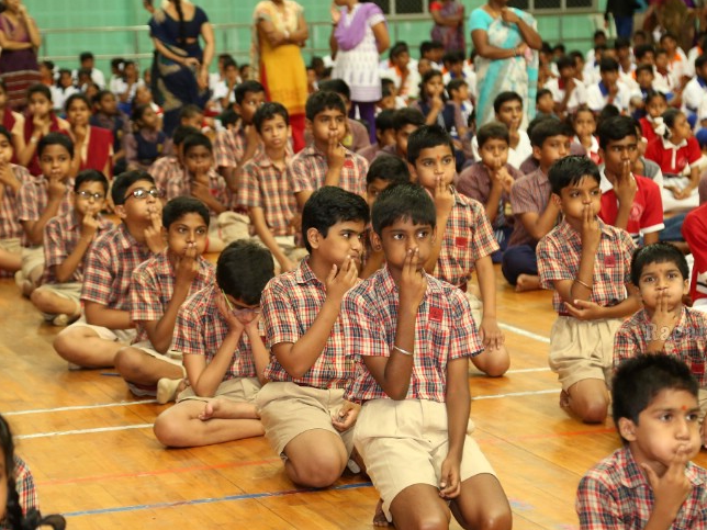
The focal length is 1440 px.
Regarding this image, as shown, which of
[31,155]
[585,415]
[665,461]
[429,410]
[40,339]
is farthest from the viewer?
[31,155]

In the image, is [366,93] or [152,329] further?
[366,93]

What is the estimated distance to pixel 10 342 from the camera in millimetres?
6695

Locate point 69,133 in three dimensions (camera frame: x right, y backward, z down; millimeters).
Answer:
(-2057, -10505, -954)

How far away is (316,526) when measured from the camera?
405 centimetres

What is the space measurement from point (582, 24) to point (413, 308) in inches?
589

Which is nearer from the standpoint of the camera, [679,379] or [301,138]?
[679,379]

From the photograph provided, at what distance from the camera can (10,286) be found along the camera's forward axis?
812 centimetres

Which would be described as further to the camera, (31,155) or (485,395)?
(31,155)

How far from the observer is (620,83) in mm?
14126

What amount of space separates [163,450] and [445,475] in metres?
1.44

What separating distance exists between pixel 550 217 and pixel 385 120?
6.37 feet

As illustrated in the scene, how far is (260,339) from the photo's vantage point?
195 inches

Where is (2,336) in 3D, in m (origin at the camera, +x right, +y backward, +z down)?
(-1.66, -6.83, 0.34)

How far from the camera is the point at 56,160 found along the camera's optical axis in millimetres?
7686

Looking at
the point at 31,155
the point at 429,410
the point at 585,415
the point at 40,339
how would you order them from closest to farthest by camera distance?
1. the point at 429,410
2. the point at 585,415
3. the point at 40,339
4. the point at 31,155

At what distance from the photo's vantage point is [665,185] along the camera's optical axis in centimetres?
914

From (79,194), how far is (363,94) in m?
4.81

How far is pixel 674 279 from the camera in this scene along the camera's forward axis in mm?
4589

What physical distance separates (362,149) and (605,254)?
12.5 ft

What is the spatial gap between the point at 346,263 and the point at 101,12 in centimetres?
1323

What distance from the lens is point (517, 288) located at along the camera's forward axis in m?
7.59

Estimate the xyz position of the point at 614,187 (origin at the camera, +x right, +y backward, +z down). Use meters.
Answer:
(1.23, -6.80, -0.37)
